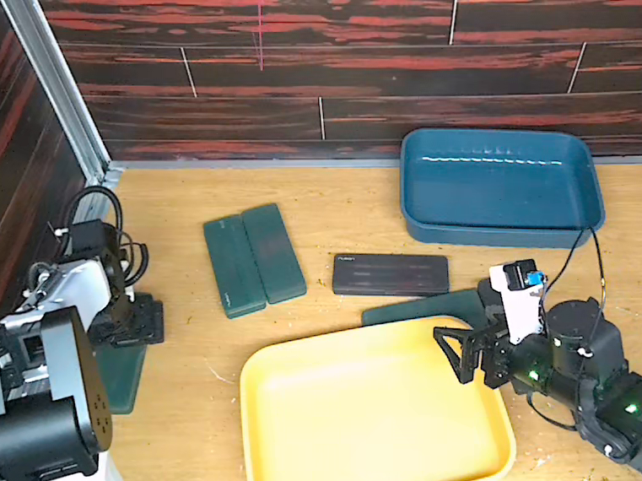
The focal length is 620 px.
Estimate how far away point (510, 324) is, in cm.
71.1
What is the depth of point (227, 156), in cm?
125.8
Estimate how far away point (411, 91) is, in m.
1.161
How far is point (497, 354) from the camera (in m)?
0.704
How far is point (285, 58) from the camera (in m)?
1.052
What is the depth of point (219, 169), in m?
1.223
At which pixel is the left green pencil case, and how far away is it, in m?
(236, 270), 1.044 m
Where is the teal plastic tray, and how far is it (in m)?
(512, 190), 1.212 m
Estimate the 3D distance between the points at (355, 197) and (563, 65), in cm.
43.8
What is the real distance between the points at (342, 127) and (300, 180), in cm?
13.1
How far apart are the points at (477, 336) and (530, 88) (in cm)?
56.9
